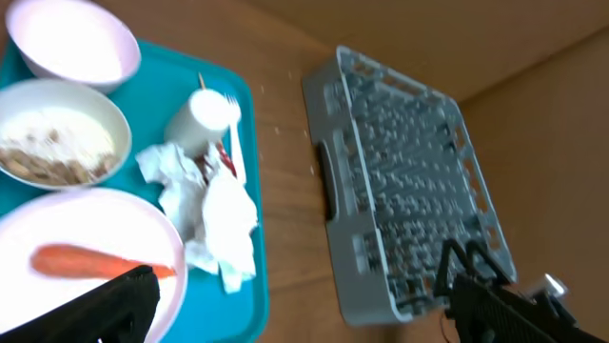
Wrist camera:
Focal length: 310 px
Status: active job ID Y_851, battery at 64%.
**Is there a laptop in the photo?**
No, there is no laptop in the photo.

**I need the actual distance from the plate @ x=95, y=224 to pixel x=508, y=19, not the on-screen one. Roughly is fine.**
91 cm.

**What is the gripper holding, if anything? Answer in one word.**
Nothing

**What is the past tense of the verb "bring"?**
Brought

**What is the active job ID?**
The active job ID is Y_851.

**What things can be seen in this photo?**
Tray, bowls, plate, carrot-like item, cup, fork, crumpled napkins, grey rack

